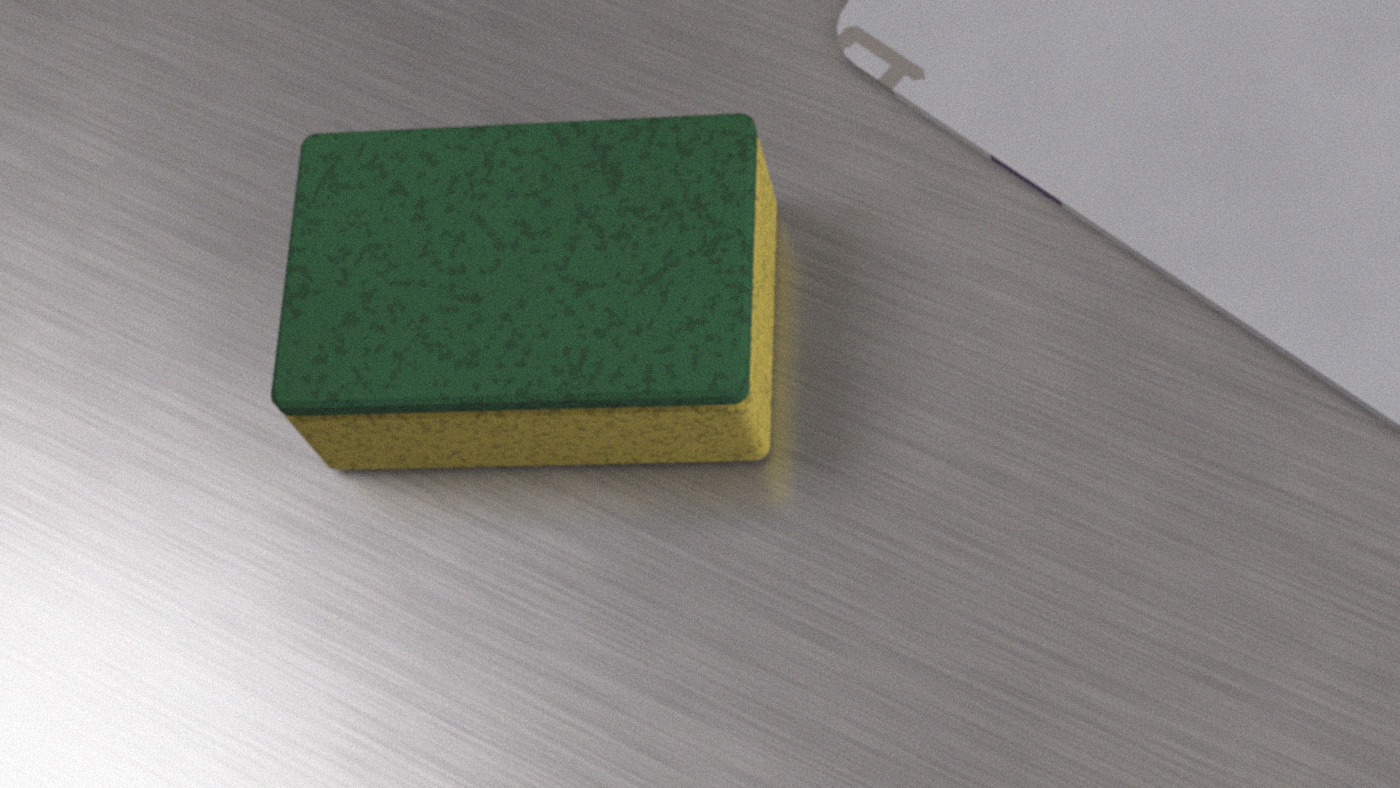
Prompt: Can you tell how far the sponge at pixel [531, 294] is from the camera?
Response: 16.3in

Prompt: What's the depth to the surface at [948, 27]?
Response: 18.1in

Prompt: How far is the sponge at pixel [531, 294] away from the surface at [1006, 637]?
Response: 4.3in

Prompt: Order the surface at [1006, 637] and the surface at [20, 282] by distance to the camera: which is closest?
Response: the surface at [1006, 637]

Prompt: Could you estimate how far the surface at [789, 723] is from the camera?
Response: 16.2in

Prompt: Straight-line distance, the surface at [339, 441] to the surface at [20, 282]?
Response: 3.7in

